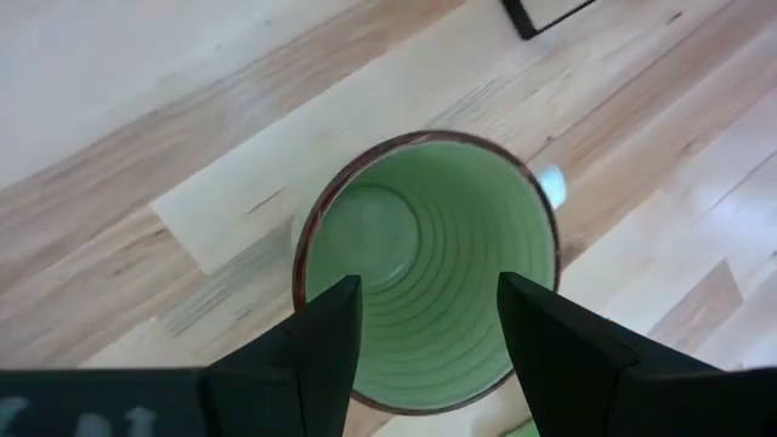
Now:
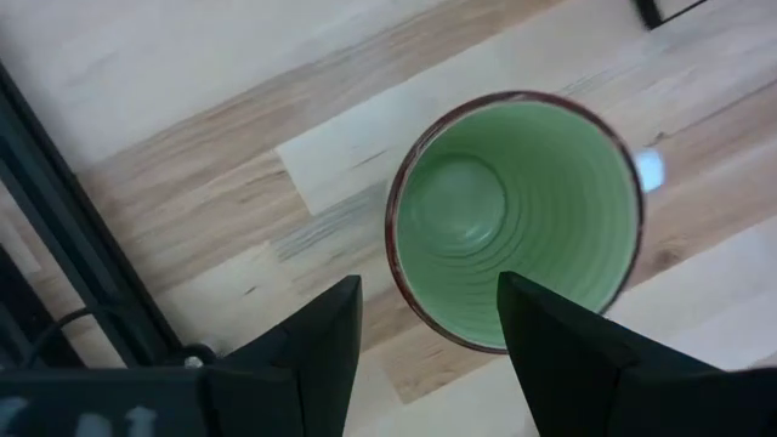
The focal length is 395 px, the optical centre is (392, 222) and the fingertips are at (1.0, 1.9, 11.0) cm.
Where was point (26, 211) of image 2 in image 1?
out of view
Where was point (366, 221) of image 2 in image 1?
[270, 271]
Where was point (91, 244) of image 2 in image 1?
out of view
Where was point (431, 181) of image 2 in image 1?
[337, 218]
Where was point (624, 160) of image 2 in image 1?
[533, 187]
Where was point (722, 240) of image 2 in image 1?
[616, 224]
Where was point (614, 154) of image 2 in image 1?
[523, 183]
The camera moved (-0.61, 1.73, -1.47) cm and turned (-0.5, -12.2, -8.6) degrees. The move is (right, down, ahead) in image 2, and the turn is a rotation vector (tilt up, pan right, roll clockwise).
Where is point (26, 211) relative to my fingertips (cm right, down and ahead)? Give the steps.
Same point in image 1: out of view, so can't triangulate
Depth by eye ≈ 19.8 cm
Right of the camera ≈ -18.6 cm
Down from the camera ≈ -0.5 cm
Offset = (right, down, depth) - fingertips = (-18.6, -0.5, 19.8) - (1.0, 1.9, 11.0) = (-19.6, -2.4, 8.8) cm
Between the fingers? no
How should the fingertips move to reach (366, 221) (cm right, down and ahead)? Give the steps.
Same point in image 1: (270, 271)
Lens distortion: small
Corrected for the turn = (270, 271) rotated by (0.5, 12.2, 8.6) degrees = (352, 254)
Shift in y = 254 - 221 = 33 px
Pixels from centre = 254 - 222 = 32 px
Depth = (focal length * move down - pixels from centre * move ahead) / shift = (395 * 1.73 - 32 * (-1.47)) / 33 = (683.35 - (-47.04)) / 33 = 730.39 / 33 = 22.1 cm
Right of the camera = (x - centre x) * depth / focal length = (366 - 392) * 22.1 / 395 = -1.5 cm
Down from the camera = (y - centre y) * depth / focal length = (221 - 222) * 22.1 / 395 = -0.1 cm
Offset = (right, down, depth) - fingertips = (-1.5, -0.1, 22.1) - (1.0, 1.9, 11.0) = (-2.5, -2.0, 11.1) cm
Between the fingers? no
